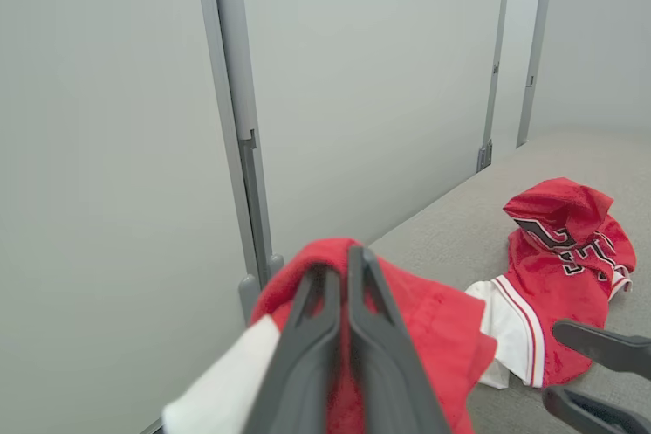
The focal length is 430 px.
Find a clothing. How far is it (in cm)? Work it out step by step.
Location: (573, 260)
Edges: (504, 387), (593, 188)
Size in pixels = sqrt((593 - 504)^2 + (387 - 188)^2) = 218 px
True size: about 23.7 cm
Depth = focal length * true size / size in pixels = 430 * 23.7 / 218 = 46.7 cm
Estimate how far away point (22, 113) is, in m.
0.46
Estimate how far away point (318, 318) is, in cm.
8.6
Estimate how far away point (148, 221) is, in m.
0.61
